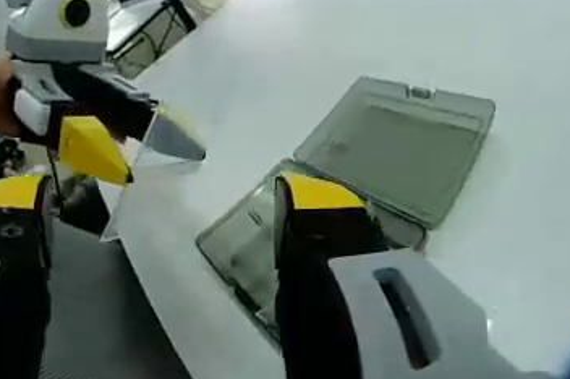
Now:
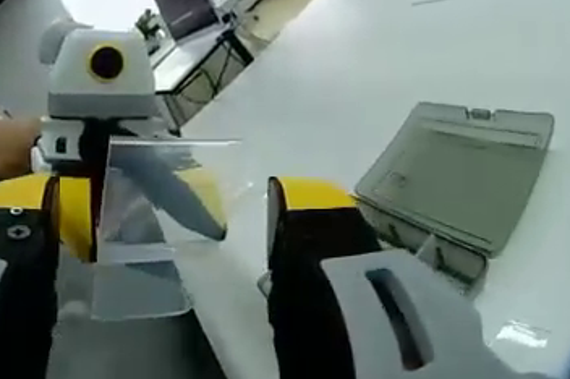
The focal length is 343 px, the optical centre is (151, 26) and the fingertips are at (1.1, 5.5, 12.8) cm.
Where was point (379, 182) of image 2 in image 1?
[318, 148]
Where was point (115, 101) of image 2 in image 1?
[80, 47]
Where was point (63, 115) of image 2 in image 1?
[32, 58]
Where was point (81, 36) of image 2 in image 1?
out of view
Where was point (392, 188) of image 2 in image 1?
[331, 155]
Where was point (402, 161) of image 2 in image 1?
[341, 130]
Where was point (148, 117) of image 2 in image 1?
[103, 63]
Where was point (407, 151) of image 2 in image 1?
[346, 121]
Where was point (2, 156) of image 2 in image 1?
out of view
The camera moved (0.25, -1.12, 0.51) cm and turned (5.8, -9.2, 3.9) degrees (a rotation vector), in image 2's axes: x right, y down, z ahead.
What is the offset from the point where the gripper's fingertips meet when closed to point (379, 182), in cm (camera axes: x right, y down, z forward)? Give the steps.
In image 1: (318, 148)
Lens distortion: too large to triangulate
Depth by eye ~ 23.7 cm
Right of the camera ~ 20.8 cm
Down from the camera ~ 14.2 cm
From the fingertips = (right, down, depth) - fingertips = (20.8, 14.2, 23.7) - (1.1, 5.5, 12.8) = (19.7, 8.7, 10.9) cm
If I closed now, would that point be between the fingertips? no
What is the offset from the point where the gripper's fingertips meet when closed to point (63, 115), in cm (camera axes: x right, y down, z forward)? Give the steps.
In image 1: (32, 58)
Lens distortion: too large to triangulate
Depth by eye ~ 22.5 cm
Right of the camera ~ -6.1 cm
Down from the camera ~ 6.2 cm
From the fingertips = (right, down, depth) - fingertips = (-6.1, 6.2, 22.5) - (1.1, 5.5, 12.8) = (-7.2, 0.7, 9.7) cm
If I closed now, would that point be between the fingertips? no
